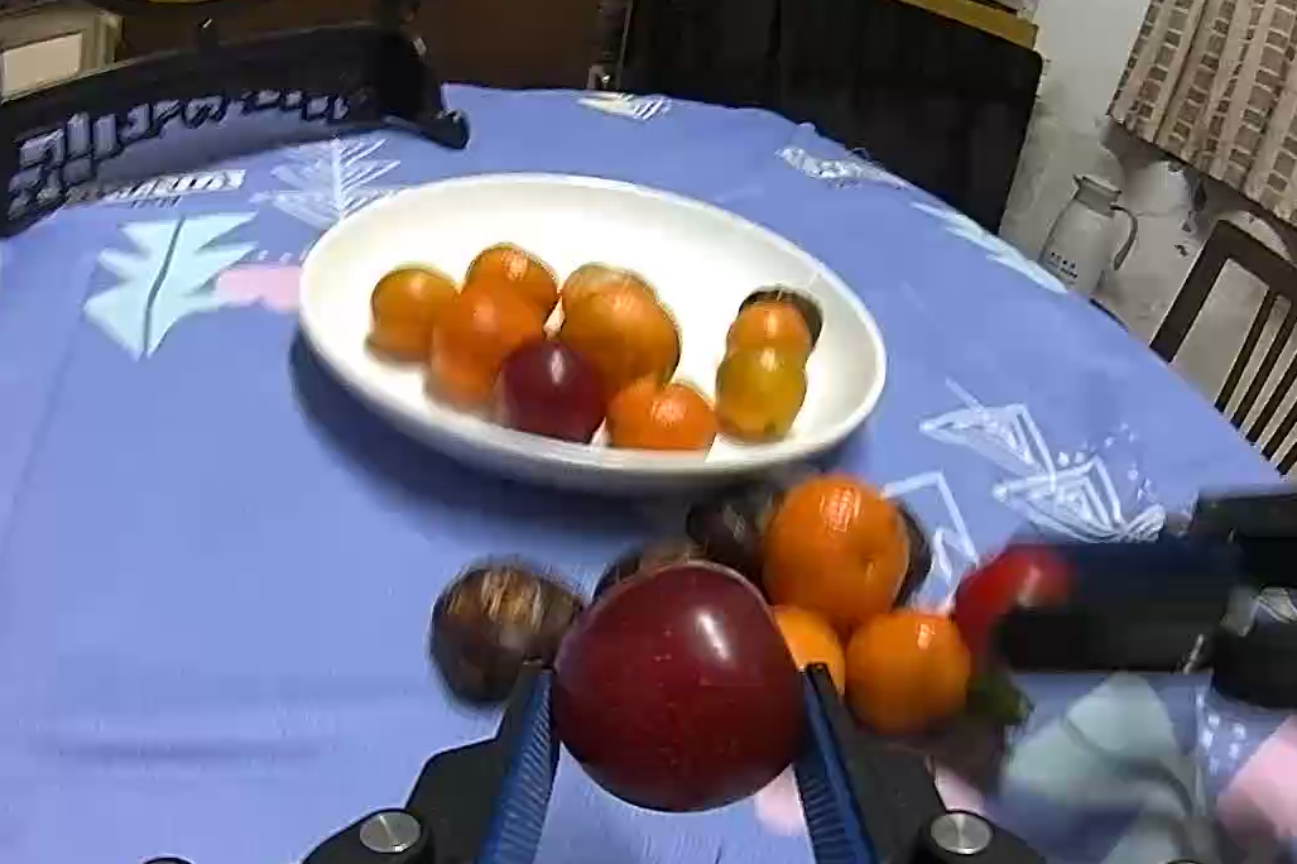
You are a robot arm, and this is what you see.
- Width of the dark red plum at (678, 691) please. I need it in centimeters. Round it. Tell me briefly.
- About 4 cm, judging by the image.
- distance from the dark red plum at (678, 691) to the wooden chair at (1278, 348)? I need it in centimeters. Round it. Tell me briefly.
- Somewhere around 96 cm.
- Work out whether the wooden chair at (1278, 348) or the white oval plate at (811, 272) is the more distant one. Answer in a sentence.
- I'd go with the wooden chair.
